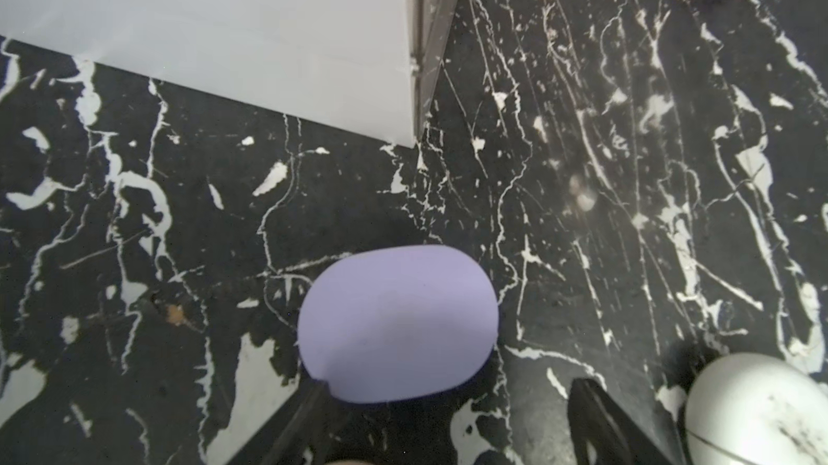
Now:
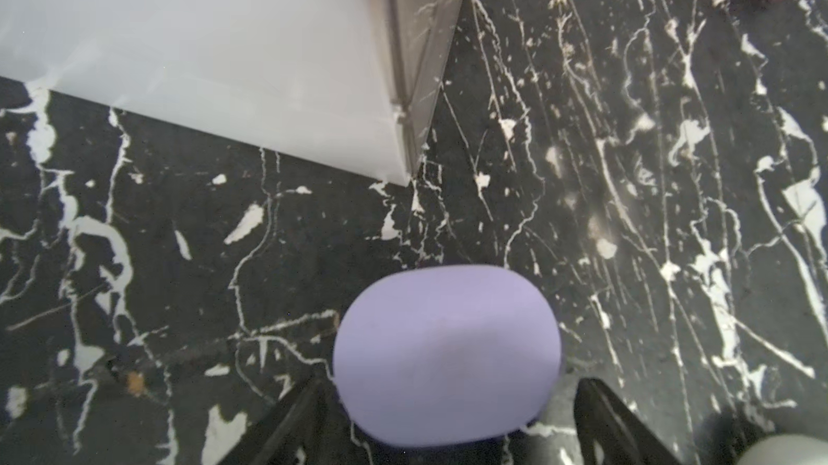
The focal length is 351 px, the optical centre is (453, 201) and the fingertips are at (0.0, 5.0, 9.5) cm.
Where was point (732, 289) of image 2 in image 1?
[693, 236]
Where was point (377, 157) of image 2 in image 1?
[388, 120]
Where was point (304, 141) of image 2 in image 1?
[323, 106]
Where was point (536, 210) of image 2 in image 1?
[525, 169]
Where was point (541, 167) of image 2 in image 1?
[529, 133]
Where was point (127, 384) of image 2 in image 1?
[168, 315]
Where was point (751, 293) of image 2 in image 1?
[709, 239]
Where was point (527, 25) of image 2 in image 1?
[516, 13]
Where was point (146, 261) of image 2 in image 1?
[183, 210]
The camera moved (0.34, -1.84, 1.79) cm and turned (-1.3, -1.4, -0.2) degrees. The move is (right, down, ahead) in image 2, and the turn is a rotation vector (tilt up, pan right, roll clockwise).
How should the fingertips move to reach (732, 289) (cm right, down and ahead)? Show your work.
In image 1: (693, 236)
Lens distortion: small
With the camera's turn undone = (693, 236) rotated by (1.3, 1.4, 0.2) degrees = (705, 229)
Parallax in y = 229 - 289 = -60 px
Pixels from centre = 229 - 201 = 28 px
Depth = (focal length · move down - pixels from centre · move ahead) / parallax = (351 · (-1.84) - 28 · 1.79) / (-60) = (-645.84 - 50.12) / (-60) = -695.96 / (-60) = 11.6 cm
Right of the camera = (x - centre x) · depth / focal length = (732 - 453) · 11.6 / 351 = 9.2 cm
Down from the camera = (y - centre y) · depth / focal length = (289 - 201) · 11.6 / 351 = 2.9 cm
From the fingertips = (right, down, depth) - fingertips = (9.2, 2.9, 11.6) - (0.0, 5.0, 9.5) = (9.2, -2.1, 2.1) cm
Would the fingertips close on that exact spot? no
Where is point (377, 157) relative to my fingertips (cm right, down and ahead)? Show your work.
In image 1: (388, 120)
Lens distortion: small
With the camera's turn undone = (388, 120) rotated by (1.3, 1.4, 0.2) degrees = (397, 112)
Parallax in y = 112 - 157 = -45 px
Pixels from centre = 112 - 201 = -89 px
Depth = (focal length · move down - pixels from centre · move ahead) / parallax = (351 · (-1.84) - (-89) · 1.79) / (-45) = (-645.84 - (-159.31)) / (-45) = -486.53 / (-45) = 10.8 cm
Right of the camera = (x - centre x) · depth / focal length = (377 - 453) · 10.8 / 351 = -2.3 cm
Down from the camera = (y - centre y) · depth / focal length = (157 - 201) · 10.8 / 351 = -1.4 cm
From the fingertips = (right, down, depth) - fingertips = (-2.3, -1.4, 10.8) - (0.0, 5.0, 9.5) = (-2.3, -6.4, 1.3) cm
Would the fingertips close on that exact spot? no
